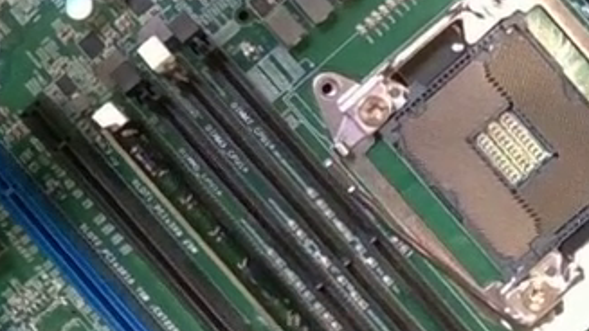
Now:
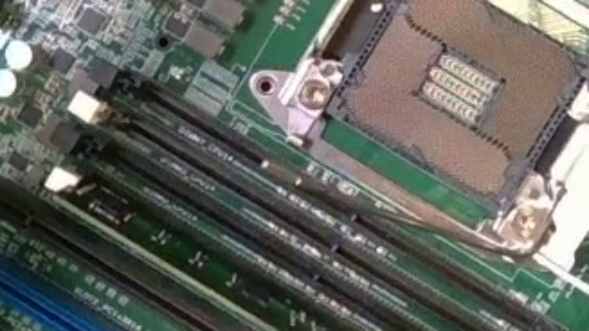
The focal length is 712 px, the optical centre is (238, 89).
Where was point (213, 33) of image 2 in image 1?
[295, 22]
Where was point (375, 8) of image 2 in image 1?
[457, 47]
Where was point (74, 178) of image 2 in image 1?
[122, 119]
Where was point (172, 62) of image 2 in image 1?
[245, 37]
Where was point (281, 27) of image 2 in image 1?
[361, 37]
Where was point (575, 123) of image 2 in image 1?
out of view
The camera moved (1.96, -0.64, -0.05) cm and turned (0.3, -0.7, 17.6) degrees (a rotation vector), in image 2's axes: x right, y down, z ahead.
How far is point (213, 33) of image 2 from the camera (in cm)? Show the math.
Match in image 1: (295, 22)
Lens distortion: small
Without the rotation = (295, 22) rotated by (-0.3, 0.7, -17.6) degrees = (281, 10)
Shift in x = 281 - 213 = 68 px
Pixels from centre = 281 - 238 = 43 px
Depth = (focal length * move right - pixels from centre * move ahead) / shift = (712 * 1.96 - 43 * (-0.05)) / 68 = (1395.52 - (-2.15)) / 68 = 1397.67 / 68 = 20.6 cm
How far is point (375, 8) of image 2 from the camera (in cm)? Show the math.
Match in image 1: (457, 47)
Lens distortion: small
Without the rotation = (457, 47) rotated by (-0.3, 0.7, -17.6) degrees = (444, -15)
Shift in x = 444 - 375 = 69 px
Pixels from centre = 444 - 238 = 206 px
Depth = (focal length * move right - pixels from centre * move ahead) / shift = (712 * 1.96 - 206 * (-0.05)) / 69 = (1395.52 - (-10.3)) / 69 = 1405.82 / 69 = 20.4 cm
